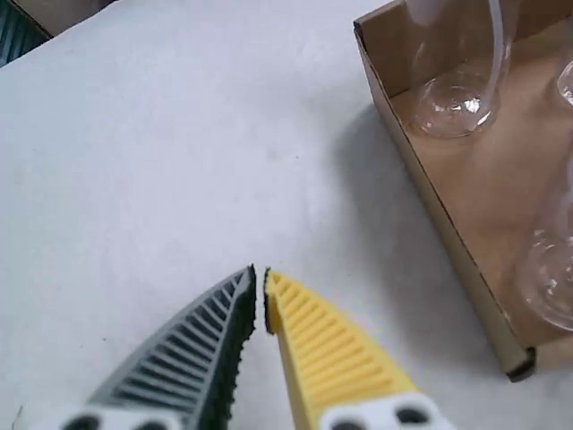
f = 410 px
Pixel x=345, y=166 or pixel x=271, y=364: which one is farther away from the camera? Reply in plain English.
My answer is pixel x=345, y=166.
Compute the norm of the vector from pixel x=202, y=191 to pixel x=345, y=166. Reply in plain English.
Roughly 3.2 inches.
What's the distance from my viewpoint to pixel x=345, y=235? Reply in plain English.
7.8 inches, roughly.
Okay, pixel x=188, y=251 versus pixel x=429, y=324: which one's closer to the camera? Reply in plain English.
The nearer one is pixel x=429, y=324.
